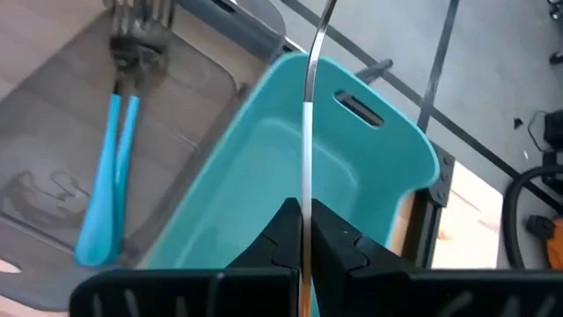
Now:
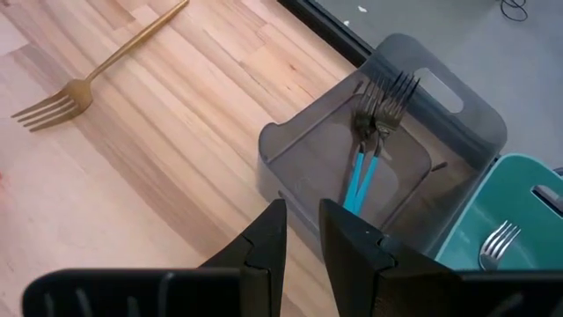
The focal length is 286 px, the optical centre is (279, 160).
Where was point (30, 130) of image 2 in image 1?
out of view
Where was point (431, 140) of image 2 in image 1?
[231, 55]
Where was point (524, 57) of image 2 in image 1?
out of view
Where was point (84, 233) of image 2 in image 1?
out of view
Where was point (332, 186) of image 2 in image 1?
[83, 146]
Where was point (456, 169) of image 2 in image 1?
hidden
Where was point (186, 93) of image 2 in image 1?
out of view
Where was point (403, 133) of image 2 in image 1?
[190, 51]
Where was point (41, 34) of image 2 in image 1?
out of view
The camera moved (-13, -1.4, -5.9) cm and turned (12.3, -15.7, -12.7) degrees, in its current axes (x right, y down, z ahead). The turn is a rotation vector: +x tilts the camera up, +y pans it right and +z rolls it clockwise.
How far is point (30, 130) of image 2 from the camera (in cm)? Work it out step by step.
Same point in image 1: out of view, so can't triangulate
Depth ~ 24.7 cm
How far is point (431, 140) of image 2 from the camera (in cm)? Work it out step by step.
Same point in image 1: (231, 55)
Lens distortion: small
With the camera's turn undone = (231, 55) rotated by (-12.3, 15.7, 12.7) degrees = (326, 121)
Shift in x = 326 - 431 = -105 px
Pixels from centre = 326 - 279 = 47 px
Depth = (focal length * move right - pixels from centre * move ahead) / shift = (286 * (-13) - 47 * (-5.9)) / (-105) = (-3718 - (-277.3)) / (-105) = -3440.7 / (-105) = 32.8 cm
